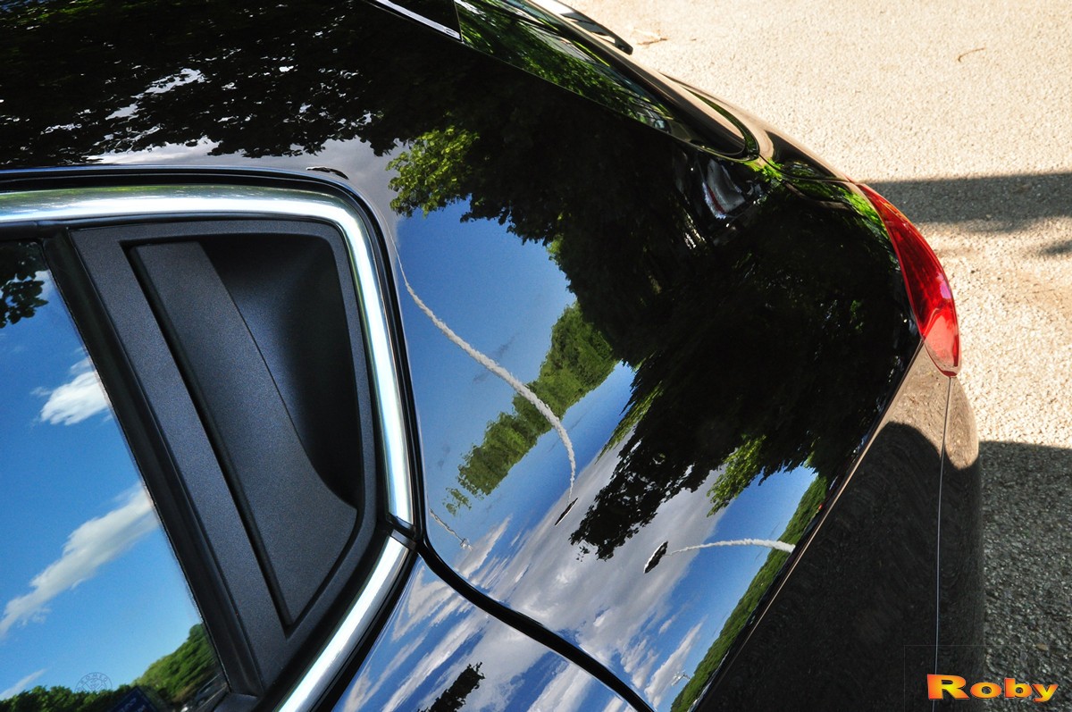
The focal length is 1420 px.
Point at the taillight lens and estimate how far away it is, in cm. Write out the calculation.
Location: (922, 287)
Edge pixels: (864, 186), (956, 372)
Size in the image = √((956 − 864)² + (372 − 186)²) = 208 px
True size ≈ 27.0 cm
Depth = focal length × true size ÷ size in the image = 1420 × 27.0 ÷ 208 = 184.3 cm
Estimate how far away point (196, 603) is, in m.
1.32
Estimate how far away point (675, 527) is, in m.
1.46
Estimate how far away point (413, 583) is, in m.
1.36
